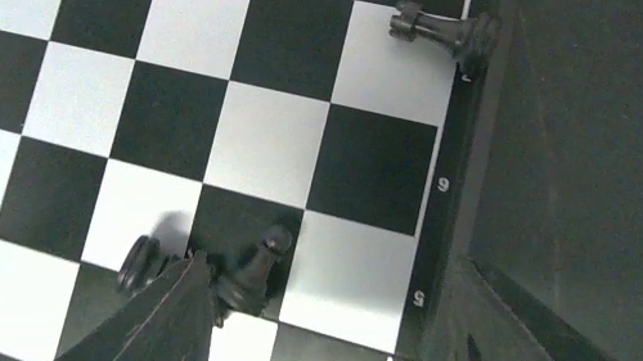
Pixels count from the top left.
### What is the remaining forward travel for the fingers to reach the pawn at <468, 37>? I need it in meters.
0.053

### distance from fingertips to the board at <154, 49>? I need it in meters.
0.096

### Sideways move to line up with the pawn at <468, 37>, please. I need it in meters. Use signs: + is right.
+0.035

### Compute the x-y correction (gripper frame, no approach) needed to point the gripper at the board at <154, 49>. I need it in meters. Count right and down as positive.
(-0.054, -0.020)

